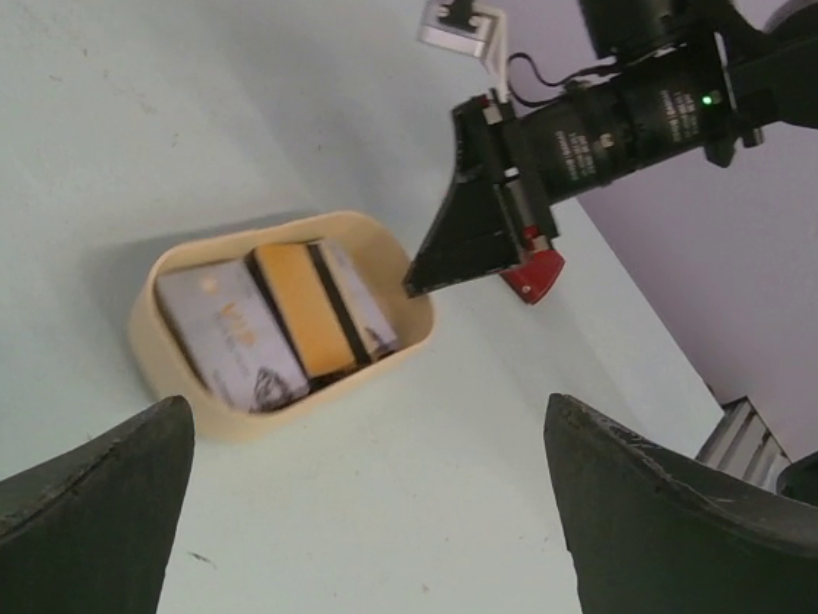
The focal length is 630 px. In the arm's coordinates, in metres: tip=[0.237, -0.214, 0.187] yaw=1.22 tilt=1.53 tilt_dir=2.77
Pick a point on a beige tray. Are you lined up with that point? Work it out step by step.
Beige tray: pixel (381, 259)
Where the gripper would land, going straight down: (134, 584)
Error right in the picture ≈ 0.109 m
Error up in the picture ≈ 0.224 m
Picture right, in the arm's axes = (cos(yaw), sin(yaw)) = (cos(1.22), sin(1.22)) = (0.344, 0.939)
Picture up, in the arm's axes = (-sin(yaw), cos(yaw)) = (-0.939, 0.344)
Move = error right × picture right + error up × picture up = 0.109 × (0.344, 0.939) + 0.224 × (-0.939, 0.344) = (-0.173, 0.179) m
New position = tip + move = (0.237, -0.214) + (-0.173, 0.179) = (0.064, -0.035) m
Distance to move = √((-0.173)² + 0.179²) = 0.249 m
Lined up (within 0.02 m)? 0.249 ≥ 0.02, so no
